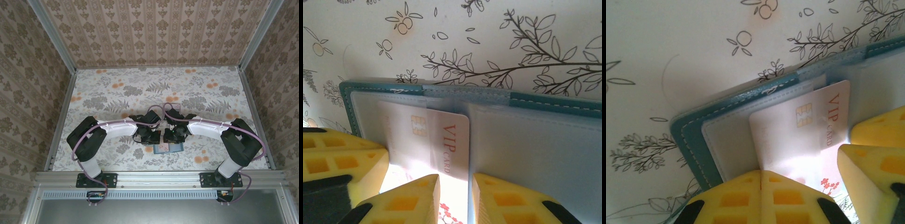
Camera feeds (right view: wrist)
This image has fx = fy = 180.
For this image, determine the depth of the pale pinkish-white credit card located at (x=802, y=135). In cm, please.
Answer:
approx. 9.1cm
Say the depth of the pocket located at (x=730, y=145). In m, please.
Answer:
approx. 0.079m
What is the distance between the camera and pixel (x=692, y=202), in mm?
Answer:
approx. 63mm
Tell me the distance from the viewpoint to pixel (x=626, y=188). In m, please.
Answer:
approx. 0.072m
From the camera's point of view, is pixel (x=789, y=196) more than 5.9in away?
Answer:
no
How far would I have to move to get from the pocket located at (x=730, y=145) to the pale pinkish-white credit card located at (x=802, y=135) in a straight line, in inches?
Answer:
approx. 1.5in
